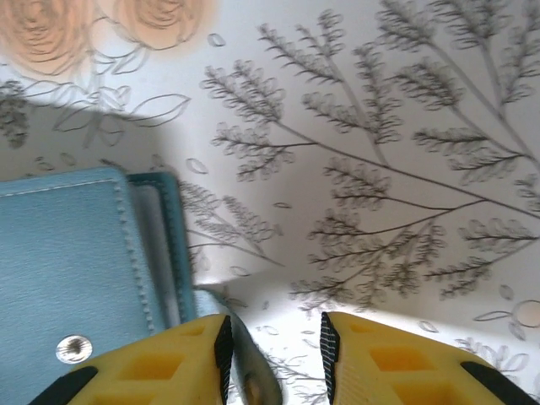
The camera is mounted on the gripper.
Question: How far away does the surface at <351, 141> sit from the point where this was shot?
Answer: Approximately 9.2 cm.

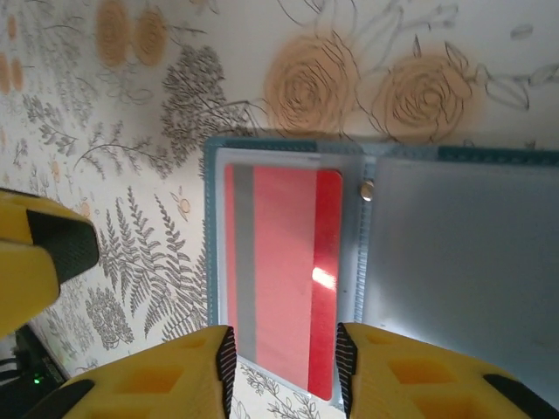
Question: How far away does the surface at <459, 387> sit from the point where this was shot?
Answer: Approximately 5.9 cm.

